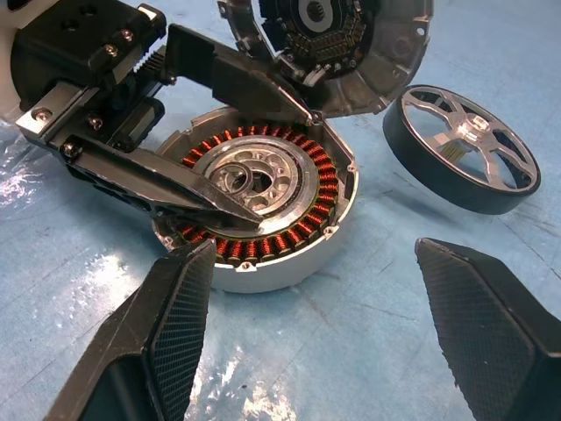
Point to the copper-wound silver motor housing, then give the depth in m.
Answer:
(264,189), 0.156 m

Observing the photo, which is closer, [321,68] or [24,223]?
[321,68]

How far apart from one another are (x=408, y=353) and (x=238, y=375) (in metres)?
0.069

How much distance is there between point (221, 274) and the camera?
5.15 inches

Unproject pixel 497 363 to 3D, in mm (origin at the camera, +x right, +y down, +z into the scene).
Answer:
(43, 29, 66)

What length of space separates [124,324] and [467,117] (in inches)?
7.29

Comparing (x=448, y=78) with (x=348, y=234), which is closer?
(x=348, y=234)

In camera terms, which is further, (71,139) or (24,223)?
(24,223)

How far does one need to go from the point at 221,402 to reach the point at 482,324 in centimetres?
9.9

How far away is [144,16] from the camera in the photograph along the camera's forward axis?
143 millimetres

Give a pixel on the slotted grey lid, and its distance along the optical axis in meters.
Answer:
(342, 45), 0.139 meters

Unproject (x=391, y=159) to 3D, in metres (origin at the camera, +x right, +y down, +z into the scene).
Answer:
(0.068, -0.031, 0.204)

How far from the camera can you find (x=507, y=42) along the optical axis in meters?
0.286

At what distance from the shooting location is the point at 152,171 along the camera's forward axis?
130mm

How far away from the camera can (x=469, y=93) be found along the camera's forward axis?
0.803 feet

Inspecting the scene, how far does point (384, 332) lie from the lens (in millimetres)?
145

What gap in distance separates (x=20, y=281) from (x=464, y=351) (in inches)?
6.91

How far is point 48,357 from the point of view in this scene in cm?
13.7

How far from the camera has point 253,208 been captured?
0.481ft

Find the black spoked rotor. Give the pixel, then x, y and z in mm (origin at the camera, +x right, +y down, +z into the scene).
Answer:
[461,145], at (94, -34, 174)
